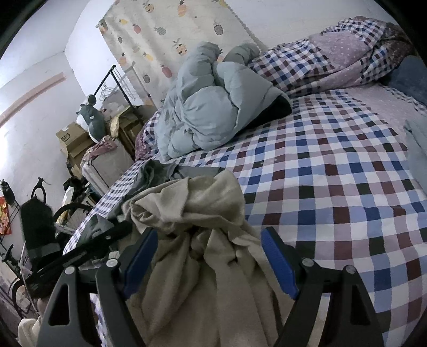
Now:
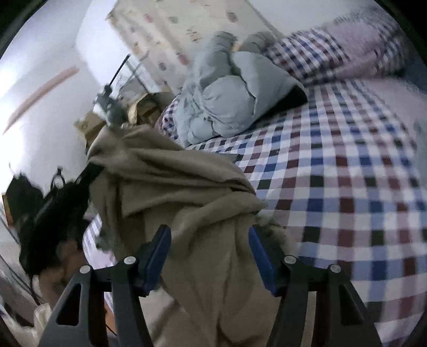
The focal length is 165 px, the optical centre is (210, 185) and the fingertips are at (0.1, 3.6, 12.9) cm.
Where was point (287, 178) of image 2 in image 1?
[273, 190]
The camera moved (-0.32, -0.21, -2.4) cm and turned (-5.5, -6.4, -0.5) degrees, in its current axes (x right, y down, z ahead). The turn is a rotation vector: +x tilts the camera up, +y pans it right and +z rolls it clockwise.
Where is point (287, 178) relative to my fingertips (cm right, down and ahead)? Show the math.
In image 1: (273, 190)
Lens distortion: small
Without the rotation = (273, 190) rotated by (5.5, 6.4, 0.5) degrees = (295, 175)
Disparity in x = 295 − 287 = 8 px, too small to triangulate
Estimated depth ≈ 26.1 cm
Right of the camera ≈ 13.3 cm
Down from the camera ≈ -1.2 cm
From the fingertips = (right, down, depth) − fingertips = (13.3, -1.2, 26.1) − (0.1, 3.6, 12.9) = (13.2, -4.8, 13.2) cm
Between the fingers? no
